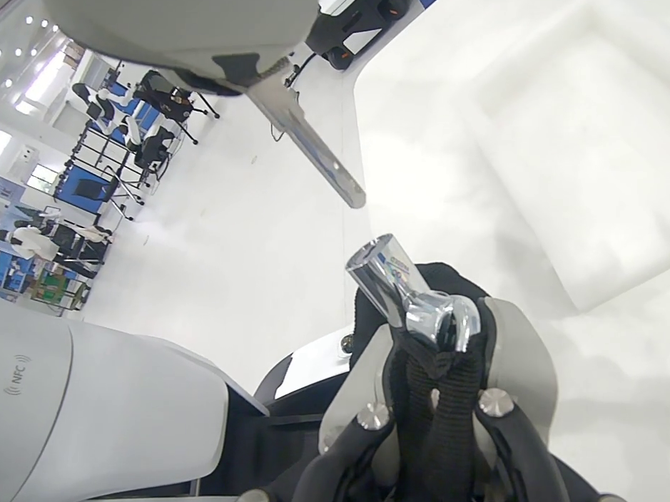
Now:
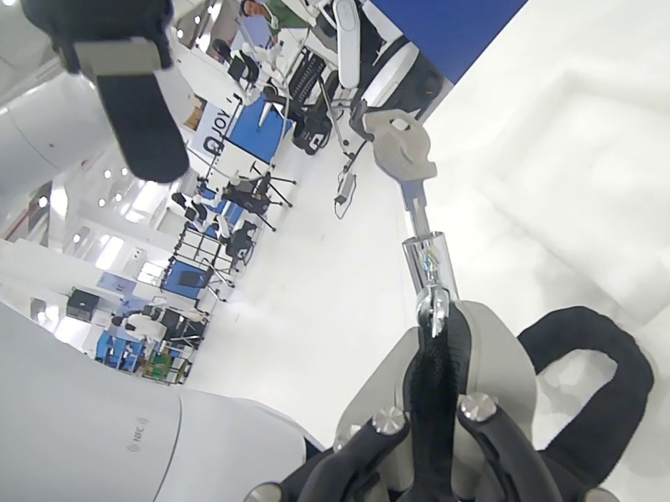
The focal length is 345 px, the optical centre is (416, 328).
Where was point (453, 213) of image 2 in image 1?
[417, 151]
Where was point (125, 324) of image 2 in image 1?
[10, 238]
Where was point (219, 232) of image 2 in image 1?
[128, 136]
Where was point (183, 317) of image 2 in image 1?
[80, 236]
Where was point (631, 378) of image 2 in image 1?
moved
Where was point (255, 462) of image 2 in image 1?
[167, 410]
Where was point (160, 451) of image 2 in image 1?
[48, 395]
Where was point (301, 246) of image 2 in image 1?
[229, 166]
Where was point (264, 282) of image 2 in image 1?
[182, 202]
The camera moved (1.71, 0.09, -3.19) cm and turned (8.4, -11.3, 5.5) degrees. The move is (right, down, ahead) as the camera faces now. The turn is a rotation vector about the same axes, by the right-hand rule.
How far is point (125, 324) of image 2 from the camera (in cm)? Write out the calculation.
Same point in image 1: (10, 238)
Lens distortion: too large to triangulate
Estimated depth ~ 477.9 cm
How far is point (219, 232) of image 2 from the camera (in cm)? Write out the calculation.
Same point in image 1: (128, 136)
Lens distortion: too large to triangulate
Estimated depth ~ 488.3 cm
